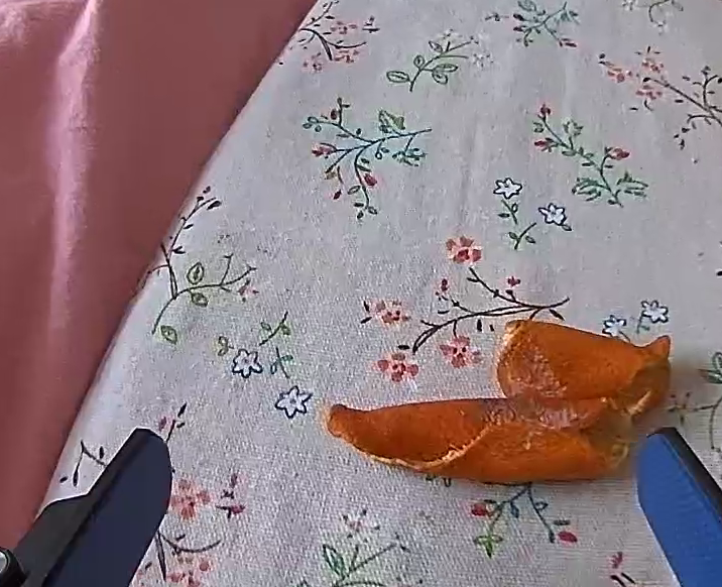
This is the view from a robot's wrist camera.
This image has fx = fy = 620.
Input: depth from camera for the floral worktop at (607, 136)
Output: 8.4 inches
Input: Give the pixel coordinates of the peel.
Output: (506, 419)
